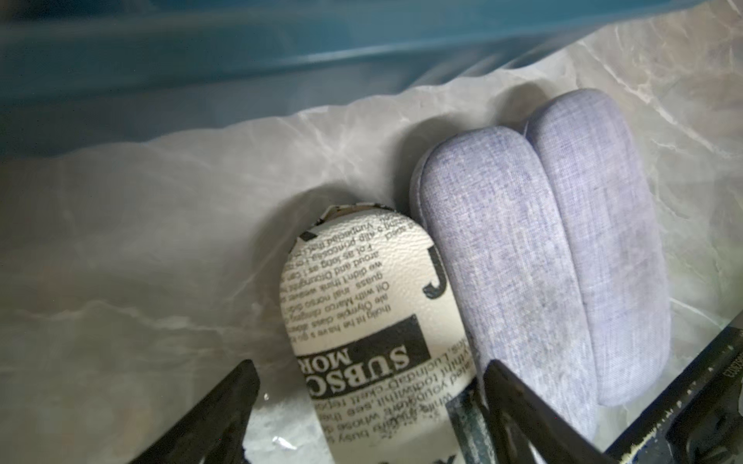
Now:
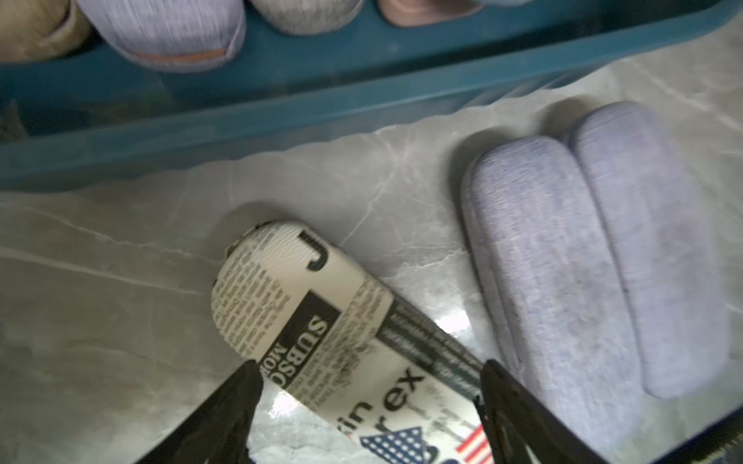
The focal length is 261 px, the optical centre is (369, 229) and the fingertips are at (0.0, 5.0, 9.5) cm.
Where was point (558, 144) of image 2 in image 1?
[521, 138]
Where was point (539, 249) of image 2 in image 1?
[502, 269]
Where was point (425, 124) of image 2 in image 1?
[367, 106]
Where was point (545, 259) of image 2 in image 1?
[509, 281]
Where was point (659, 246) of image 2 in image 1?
[619, 255]
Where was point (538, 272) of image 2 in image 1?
[502, 298]
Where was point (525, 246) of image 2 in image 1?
[487, 267]
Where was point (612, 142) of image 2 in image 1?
[576, 136]
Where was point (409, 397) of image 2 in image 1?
out of view
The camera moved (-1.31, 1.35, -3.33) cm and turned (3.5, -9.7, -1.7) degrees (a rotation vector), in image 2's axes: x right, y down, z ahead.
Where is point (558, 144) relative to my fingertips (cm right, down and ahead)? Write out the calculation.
Match in image 1: (521, 138)
Lens distortion: small
With the camera's turn undone = (521, 138) rotated by (-3.5, 9.7, 1.7) degrees = (586, 151)
Parallax in x = 586 - 558 = 28 px
Pixels from centre = 586 - 369 = 217 px
Depth = (focal length * move right - pixels from centre * move ahead) / parallax = (261 * (-1.31) - 217 * (-3.33)) / 28 = (-341.91 - (-722.61)) / 28 = 380.7 / 28 = 13.6 cm
Right of the camera ~ 9.9 cm
Down from the camera ~ -4.2 cm
Offset = (right, down, depth) - fingertips = (9.9, -4.2, 13.6) - (0.0, 5.0, 9.5) = (9.9, -9.2, 4.1) cm
Between the fingers? no
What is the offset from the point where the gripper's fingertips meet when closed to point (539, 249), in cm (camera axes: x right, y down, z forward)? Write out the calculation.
Match in image 1: (502, 269)
Lens distortion: small
With the camera's turn undone = (502, 269) rotated by (-3.5, 9.7, 1.7) degrees = (564, 296)
Parallax in y = 296 - 249 = 47 px
Pixels from centre = 296 - 229 = 67 px
Depth = (focal length * move down - pixels from centre * move ahead) / parallax = (261 * 1.35 - 67 * (-3.33)) / 47 = (352.35 - (-223.11)) / 47 = 575.46 / 47 = 12.2 cm
Right of the camera = (x - centre x) * depth / focal length = (539 - 369) * 12.2 / 261 = 7.9 cm
Down from the camera = (y - centre y) * depth / focal length = (249 - 229) * 12.2 / 261 = 0.9 cm
Offset = (right, down, depth) - fingertips = (7.9, 0.9, 12.2) - (0.0, 5.0, 9.5) = (7.9, -4.1, 2.7) cm
Between the fingers? no
